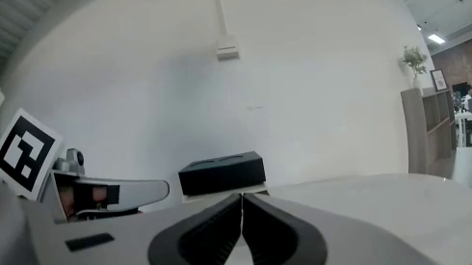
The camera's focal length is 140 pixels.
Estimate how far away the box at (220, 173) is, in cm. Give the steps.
Physical size ≈ 23.6 cm
Edge pixels: (180, 181), (263, 165)
Size in the image = √((263 - 180)² + (181 - 165)²) = 85 px
Depth = focal length · physical size / size in the image = 140 · 23.6 / 85 = 38.9 cm
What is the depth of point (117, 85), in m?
0.536
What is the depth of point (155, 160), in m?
0.518
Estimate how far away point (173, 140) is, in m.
0.528
